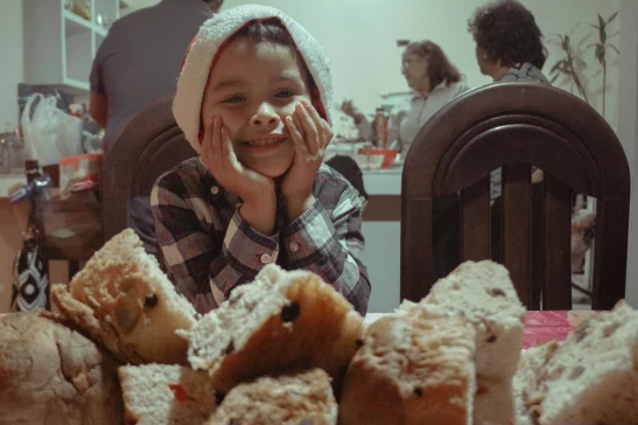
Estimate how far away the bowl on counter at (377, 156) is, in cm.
304.1
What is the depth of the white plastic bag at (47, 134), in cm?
312.3
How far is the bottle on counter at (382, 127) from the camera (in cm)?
389.3
